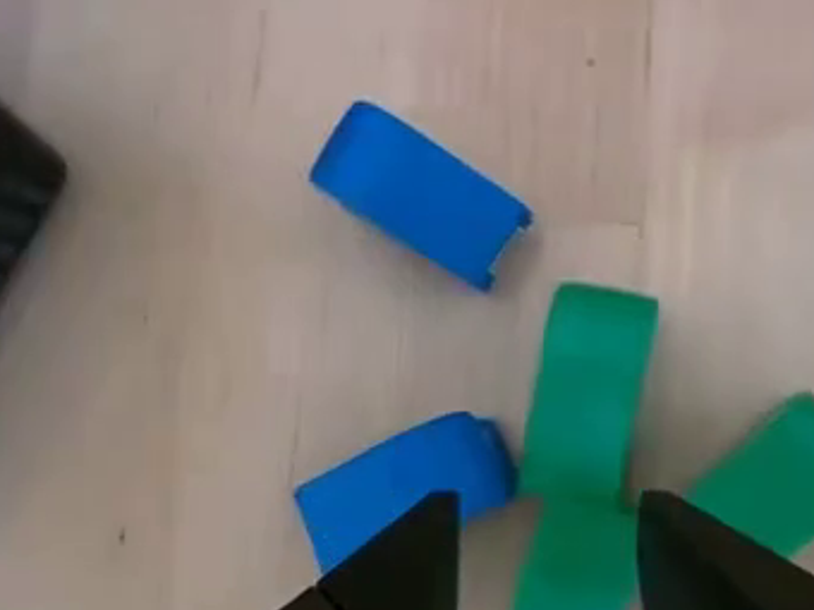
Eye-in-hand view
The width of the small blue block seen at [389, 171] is 0.018 m.
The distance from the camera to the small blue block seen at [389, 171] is 0.139 m.
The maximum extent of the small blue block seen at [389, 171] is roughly 0.037 m.
